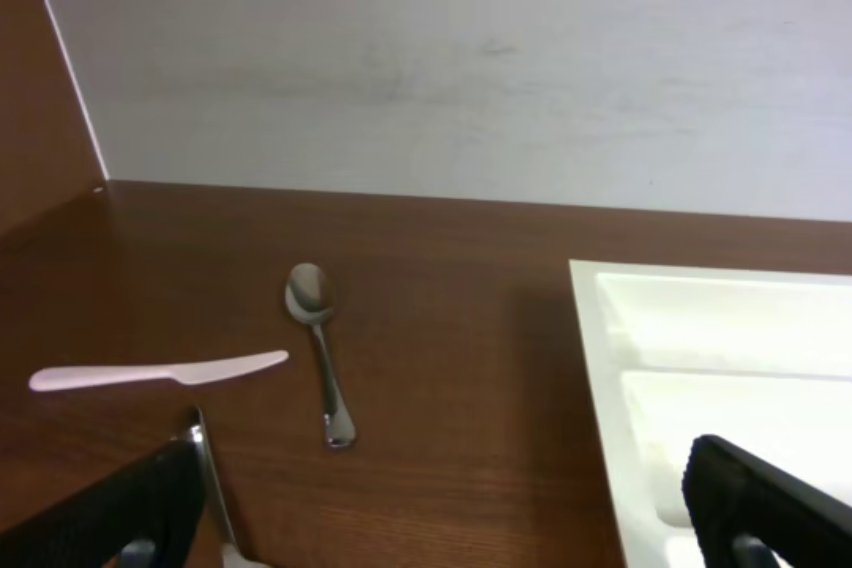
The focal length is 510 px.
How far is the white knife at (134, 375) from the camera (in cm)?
34.8
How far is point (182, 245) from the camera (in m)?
0.536
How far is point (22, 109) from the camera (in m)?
0.590
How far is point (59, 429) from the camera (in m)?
0.323
